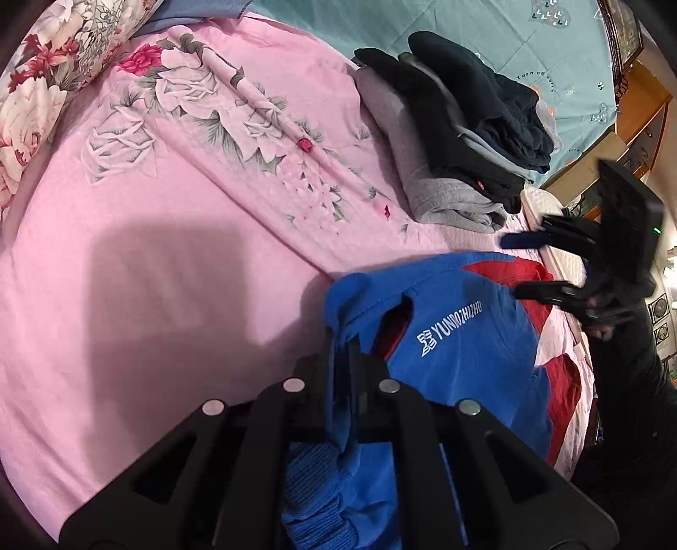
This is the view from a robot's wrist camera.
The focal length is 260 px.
Q: Work out how far the pink floral bedsheet at (169, 253) is from the camera's viewpoint. Report lengths in m. Just the number.
A: 0.115
Q: Work out how far the spot at (401, 398) is from the camera's viewpoint. Report lengths in m. Just the number.
A: 0.070
Q: Work out how far the blue pants at (465, 338) is from the camera's viewpoint. Report lengths in m. Just the number.
A: 0.190
Q: Work out how far the spot at (134, 235) is from the camera's viewpoint. Report lengths in m. Just the number.
A: 0.106
Q: Work out how far the spot at (493, 174) is from the camera's viewpoint. Report lengths in m. Just the number.
A: 0.232
